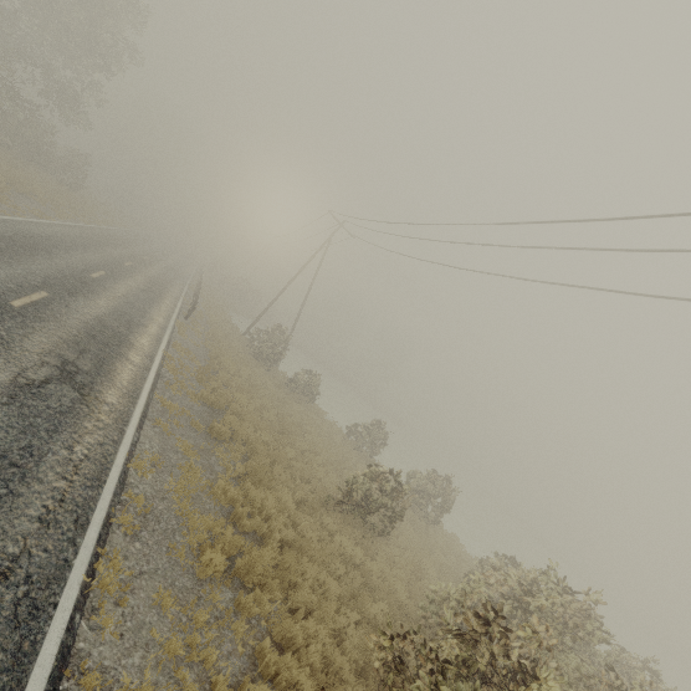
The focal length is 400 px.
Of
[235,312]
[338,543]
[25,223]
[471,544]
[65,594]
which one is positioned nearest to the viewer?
[65,594]

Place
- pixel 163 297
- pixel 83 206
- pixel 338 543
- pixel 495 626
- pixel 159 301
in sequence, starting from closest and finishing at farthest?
pixel 495 626
pixel 338 543
pixel 159 301
pixel 163 297
pixel 83 206

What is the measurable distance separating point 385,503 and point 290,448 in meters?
4.88

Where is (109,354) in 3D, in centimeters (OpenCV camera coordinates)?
(-665, 29, 1106)

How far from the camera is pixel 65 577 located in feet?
15.4

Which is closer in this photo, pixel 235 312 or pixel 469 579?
pixel 469 579

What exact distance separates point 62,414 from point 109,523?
2.55 meters

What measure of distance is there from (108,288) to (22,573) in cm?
1443

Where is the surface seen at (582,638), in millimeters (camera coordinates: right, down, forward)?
(5298, 6582, 8741)

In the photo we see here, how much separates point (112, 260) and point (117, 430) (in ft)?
55.7

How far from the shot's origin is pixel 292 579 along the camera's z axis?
7659 millimetres

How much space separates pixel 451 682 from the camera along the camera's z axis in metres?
5.72

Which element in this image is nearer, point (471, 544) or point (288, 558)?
point (288, 558)

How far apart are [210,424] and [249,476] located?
90.0 inches

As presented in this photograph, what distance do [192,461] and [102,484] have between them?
2.80 meters

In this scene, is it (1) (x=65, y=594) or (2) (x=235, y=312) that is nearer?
(1) (x=65, y=594)

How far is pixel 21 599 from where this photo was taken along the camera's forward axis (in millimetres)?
4131

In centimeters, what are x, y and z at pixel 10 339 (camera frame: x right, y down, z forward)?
(-701, -10, 817)

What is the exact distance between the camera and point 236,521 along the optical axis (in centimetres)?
861
